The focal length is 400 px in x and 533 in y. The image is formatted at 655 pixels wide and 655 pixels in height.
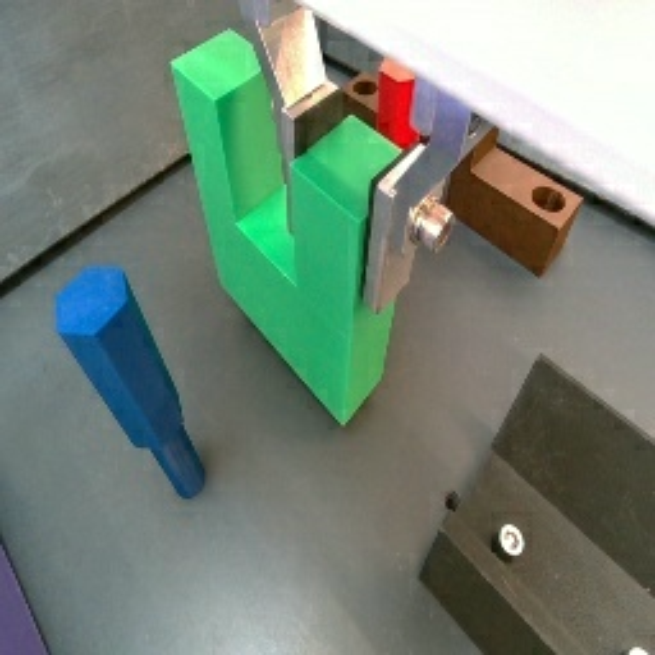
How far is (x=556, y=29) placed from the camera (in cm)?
6.1

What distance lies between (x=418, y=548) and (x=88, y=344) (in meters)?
0.144

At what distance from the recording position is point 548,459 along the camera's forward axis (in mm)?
176

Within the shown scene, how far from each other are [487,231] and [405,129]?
0.108 meters

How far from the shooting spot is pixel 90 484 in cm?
19.6

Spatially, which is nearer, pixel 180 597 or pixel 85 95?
pixel 180 597

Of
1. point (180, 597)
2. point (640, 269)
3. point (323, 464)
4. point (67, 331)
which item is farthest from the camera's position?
point (640, 269)

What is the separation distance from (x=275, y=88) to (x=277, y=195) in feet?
0.239

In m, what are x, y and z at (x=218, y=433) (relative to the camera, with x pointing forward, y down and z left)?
(0.207, 0.040, 0.052)

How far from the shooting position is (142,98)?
0.300 meters

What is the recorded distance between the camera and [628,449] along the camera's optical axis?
0.525ft

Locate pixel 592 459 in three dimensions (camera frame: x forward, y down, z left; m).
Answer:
(0.167, 0.041, -0.115)

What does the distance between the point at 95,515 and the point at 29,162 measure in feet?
0.614

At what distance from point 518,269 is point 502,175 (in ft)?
0.151

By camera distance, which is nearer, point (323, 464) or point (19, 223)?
point (323, 464)

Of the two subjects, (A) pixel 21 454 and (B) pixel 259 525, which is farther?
(A) pixel 21 454

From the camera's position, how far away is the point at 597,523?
0.549ft

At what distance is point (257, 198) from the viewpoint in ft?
0.671

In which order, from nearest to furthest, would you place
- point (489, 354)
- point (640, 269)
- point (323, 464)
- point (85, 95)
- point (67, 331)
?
point (67, 331)
point (323, 464)
point (489, 354)
point (640, 269)
point (85, 95)

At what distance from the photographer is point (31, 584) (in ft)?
0.576

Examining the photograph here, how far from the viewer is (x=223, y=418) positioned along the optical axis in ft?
0.694

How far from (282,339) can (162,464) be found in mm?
79

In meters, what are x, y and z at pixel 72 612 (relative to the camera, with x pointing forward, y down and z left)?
(0.170, 0.091, 0.106)
